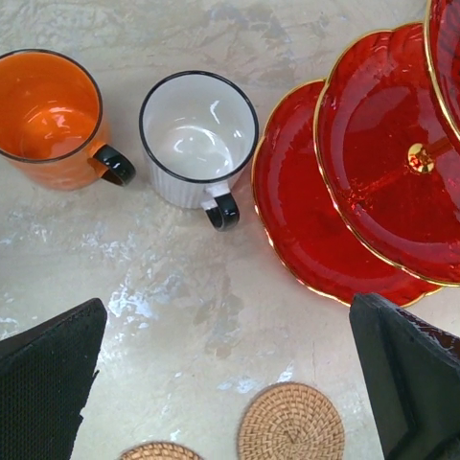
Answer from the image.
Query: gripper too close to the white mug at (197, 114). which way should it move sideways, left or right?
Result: right
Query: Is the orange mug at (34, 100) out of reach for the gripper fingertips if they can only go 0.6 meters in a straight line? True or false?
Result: false
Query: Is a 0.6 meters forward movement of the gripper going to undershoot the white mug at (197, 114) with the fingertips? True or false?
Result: false
